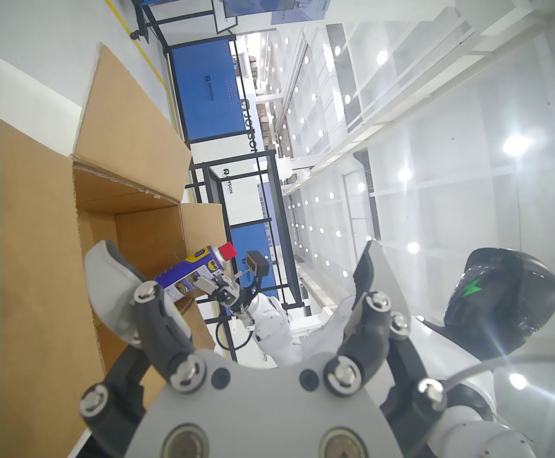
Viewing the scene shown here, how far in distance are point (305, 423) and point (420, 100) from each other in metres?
5.18

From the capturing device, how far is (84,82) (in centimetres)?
124.1

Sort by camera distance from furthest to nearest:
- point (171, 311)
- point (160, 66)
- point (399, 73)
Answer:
point (399, 73) → point (160, 66) → point (171, 311)

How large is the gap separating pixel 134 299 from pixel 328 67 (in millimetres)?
5569

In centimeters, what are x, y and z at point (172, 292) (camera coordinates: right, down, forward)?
(-17.0, 11.0, 37.6)

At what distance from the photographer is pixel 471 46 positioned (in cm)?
233.4

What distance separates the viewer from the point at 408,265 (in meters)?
4.08

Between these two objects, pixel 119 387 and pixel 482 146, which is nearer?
pixel 119 387

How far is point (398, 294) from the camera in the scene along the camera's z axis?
8.7 centimetres

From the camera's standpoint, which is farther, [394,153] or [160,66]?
[394,153]

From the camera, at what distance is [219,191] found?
50.33 inches

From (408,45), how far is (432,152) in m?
1.85

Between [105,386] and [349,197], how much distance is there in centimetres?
564.3

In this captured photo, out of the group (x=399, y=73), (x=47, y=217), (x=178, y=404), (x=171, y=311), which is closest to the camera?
(x=178, y=404)

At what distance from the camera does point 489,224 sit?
2900mm

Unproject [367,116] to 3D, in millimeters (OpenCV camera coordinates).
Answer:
(2103, -2384, 4164)

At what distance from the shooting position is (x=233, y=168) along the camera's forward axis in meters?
3.33

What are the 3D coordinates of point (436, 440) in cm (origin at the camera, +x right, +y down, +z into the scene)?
(25.5, 30.8, 26.9)

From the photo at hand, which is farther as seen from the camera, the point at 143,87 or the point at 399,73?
the point at 399,73

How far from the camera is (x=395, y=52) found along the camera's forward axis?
342.2cm

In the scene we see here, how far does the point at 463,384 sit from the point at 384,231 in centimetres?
474.5

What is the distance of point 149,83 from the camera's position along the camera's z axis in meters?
2.34

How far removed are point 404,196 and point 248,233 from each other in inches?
124.25
